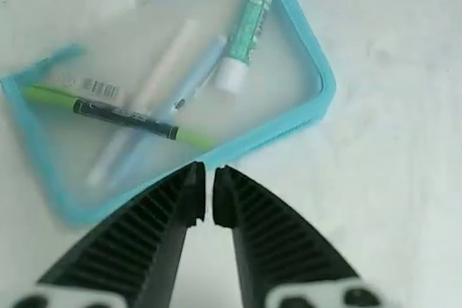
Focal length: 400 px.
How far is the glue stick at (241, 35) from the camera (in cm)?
31.7
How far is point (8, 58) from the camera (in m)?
0.315
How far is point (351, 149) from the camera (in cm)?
28.3
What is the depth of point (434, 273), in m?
0.267
